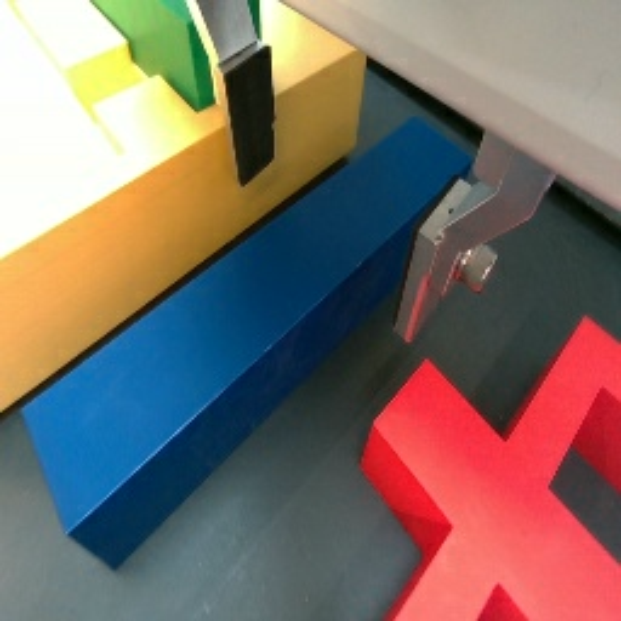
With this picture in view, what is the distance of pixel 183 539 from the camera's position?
135 millimetres

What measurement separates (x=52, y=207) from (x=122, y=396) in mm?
61

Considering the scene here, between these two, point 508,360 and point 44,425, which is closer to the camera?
point 44,425

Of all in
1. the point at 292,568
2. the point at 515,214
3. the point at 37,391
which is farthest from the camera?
the point at 37,391

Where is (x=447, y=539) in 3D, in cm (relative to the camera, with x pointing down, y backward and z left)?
(5.0, -11.0, -4.2)

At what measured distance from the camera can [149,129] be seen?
0.159 metres

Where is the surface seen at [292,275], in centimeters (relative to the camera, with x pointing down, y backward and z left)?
(-1.0, -14.5, 0.4)

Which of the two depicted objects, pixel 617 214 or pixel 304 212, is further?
pixel 617 214

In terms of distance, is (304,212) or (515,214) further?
(304,212)

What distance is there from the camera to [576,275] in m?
0.202

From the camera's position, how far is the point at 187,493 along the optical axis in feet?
0.459

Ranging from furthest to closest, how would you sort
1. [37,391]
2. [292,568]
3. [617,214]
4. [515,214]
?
[617,214], [37,391], [292,568], [515,214]

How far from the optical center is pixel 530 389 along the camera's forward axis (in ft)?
0.550

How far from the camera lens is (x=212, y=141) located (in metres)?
0.161

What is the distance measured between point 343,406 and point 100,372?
3.65 inches

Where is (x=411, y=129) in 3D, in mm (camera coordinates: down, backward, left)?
(-70, -195, -56)

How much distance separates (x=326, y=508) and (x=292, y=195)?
0.134 metres

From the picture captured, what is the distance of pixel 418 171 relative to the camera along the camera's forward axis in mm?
179

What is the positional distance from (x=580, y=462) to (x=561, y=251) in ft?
0.317

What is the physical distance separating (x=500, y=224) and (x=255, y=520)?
110 mm

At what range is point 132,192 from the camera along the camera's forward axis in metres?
0.146

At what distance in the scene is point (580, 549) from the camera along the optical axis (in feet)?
0.360

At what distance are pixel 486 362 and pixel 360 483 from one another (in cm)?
7.6
